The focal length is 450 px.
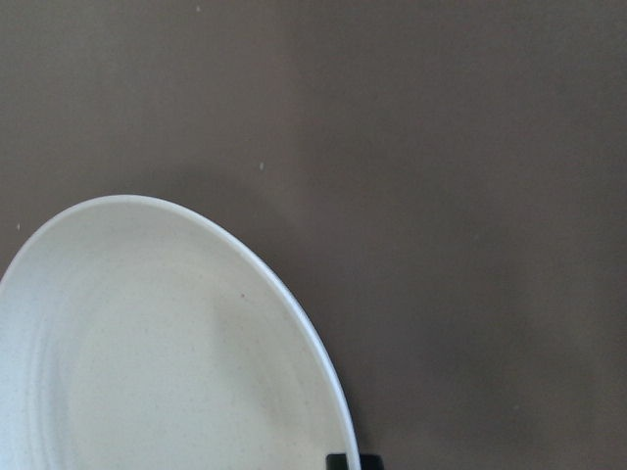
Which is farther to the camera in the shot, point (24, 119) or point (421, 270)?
point (24, 119)

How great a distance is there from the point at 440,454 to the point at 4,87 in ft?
1.07

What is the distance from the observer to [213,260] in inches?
7.70

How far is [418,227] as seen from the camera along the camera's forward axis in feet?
0.56

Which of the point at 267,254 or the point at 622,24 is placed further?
the point at 267,254

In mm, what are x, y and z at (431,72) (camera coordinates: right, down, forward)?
(43, -59, 167)

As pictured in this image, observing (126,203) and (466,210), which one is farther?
(126,203)

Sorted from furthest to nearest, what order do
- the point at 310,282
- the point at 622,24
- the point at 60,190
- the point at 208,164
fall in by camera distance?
the point at 60,190 → the point at 208,164 → the point at 310,282 → the point at 622,24

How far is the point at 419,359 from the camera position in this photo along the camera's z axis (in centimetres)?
17.3

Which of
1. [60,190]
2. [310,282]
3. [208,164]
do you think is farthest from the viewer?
[60,190]

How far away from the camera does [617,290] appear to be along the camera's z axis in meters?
0.14

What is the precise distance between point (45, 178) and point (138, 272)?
11.0 centimetres

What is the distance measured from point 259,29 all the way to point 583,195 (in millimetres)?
144

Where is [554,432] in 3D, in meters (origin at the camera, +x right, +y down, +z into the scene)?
(0.082, 0.068, 0.155)

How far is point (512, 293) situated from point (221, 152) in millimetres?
137

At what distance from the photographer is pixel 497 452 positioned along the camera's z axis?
0.535 feet

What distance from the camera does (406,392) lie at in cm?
17.5

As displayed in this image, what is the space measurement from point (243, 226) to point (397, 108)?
3.37 inches

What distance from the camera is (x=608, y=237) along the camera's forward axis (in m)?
0.14

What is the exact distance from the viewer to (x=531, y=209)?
154 mm

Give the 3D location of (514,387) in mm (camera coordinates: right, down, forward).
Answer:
(71, 54, 159)

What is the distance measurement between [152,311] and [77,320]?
4.9 centimetres

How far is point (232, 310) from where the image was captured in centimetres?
19.5
